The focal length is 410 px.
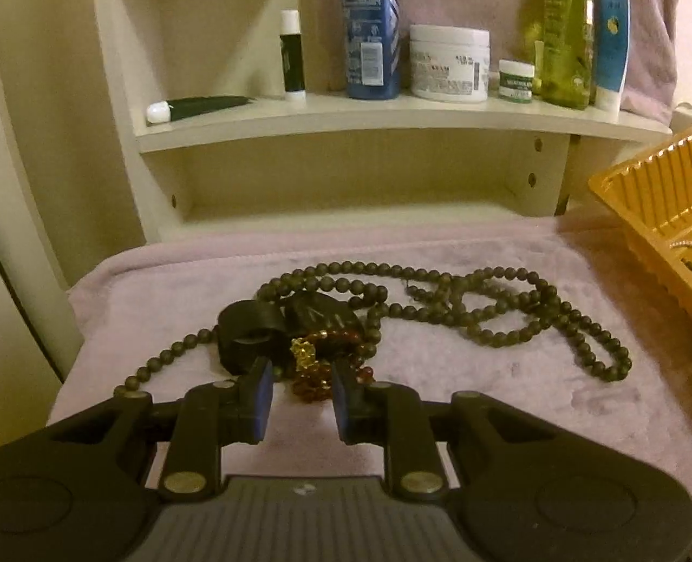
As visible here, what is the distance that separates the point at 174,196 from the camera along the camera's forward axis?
298 mm

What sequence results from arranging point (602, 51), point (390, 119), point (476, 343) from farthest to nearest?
point (602, 51) → point (390, 119) → point (476, 343)

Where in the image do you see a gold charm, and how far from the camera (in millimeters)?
[304, 353], 173 millimeters

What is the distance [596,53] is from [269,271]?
35.4cm

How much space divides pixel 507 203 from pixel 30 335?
50.8cm

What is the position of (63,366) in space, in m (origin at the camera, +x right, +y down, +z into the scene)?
(-0.336, 0.107, 0.394)

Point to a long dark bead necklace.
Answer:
(500, 339)

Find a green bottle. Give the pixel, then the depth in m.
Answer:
(564, 34), 0.247 m

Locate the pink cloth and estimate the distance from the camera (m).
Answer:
(495,373), 0.183 m

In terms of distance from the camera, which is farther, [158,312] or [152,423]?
[158,312]

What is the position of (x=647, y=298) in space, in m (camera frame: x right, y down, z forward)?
(0.211, 0.014, 0.224)

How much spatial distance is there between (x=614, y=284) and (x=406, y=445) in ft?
0.792

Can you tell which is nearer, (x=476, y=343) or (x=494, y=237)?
(x=476, y=343)

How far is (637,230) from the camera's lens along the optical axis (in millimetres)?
216

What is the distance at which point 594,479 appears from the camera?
0.056m

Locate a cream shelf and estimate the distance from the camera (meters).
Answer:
(369,116), 0.238 meters

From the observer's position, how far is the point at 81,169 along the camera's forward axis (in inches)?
12.35

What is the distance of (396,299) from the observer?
23.0cm

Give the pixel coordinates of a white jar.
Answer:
(449,64)

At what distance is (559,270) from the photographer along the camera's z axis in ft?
0.823

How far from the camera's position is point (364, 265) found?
253mm

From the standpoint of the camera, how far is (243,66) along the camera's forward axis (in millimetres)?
282

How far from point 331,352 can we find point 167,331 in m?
0.094
